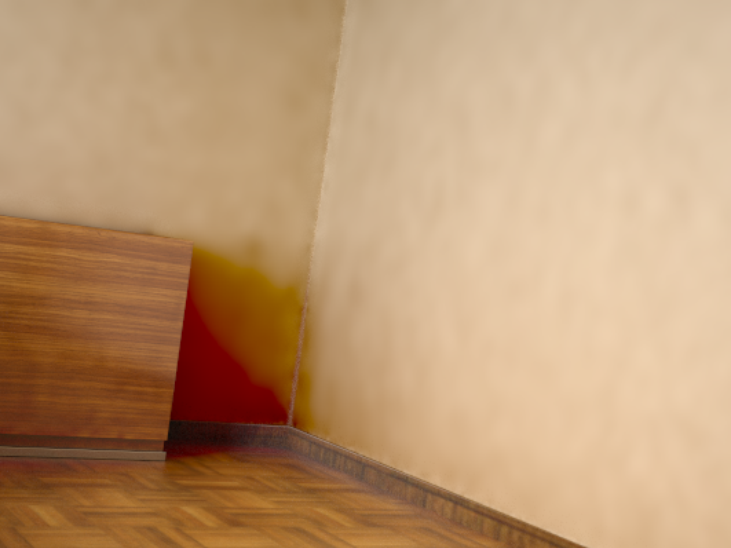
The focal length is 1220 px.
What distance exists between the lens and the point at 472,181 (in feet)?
15.3

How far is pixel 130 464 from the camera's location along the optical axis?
4753 mm

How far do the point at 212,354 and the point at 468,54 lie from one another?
1781 millimetres

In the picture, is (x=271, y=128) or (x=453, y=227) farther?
(x=271, y=128)

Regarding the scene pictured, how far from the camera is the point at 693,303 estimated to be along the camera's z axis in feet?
12.0

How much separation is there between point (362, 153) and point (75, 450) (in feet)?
5.86

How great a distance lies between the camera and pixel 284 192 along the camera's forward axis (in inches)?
220

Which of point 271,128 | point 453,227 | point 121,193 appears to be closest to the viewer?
point 453,227

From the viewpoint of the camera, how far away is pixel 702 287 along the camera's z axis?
3.62m

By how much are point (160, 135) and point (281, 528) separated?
77.9 inches

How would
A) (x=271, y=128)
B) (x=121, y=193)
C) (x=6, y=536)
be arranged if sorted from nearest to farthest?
1. (x=6, y=536)
2. (x=121, y=193)
3. (x=271, y=128)

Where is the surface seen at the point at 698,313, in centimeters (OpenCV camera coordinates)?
(99, 12, 363)

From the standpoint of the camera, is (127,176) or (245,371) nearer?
(127,176)

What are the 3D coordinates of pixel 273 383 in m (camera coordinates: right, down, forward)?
(-0.43, 0.51, 5.63)

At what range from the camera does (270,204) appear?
555 centimetres

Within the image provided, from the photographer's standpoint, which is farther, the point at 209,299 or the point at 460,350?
the point at 209,299

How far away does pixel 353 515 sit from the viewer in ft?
14.4

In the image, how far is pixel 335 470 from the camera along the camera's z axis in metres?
5.24

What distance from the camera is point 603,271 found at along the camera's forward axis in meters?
3.99

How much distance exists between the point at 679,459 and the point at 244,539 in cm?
135

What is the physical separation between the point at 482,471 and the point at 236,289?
161 centimetres

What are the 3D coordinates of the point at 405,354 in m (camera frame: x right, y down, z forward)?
(0.16, 0.33, 4.94)

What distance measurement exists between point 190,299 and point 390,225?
97cm
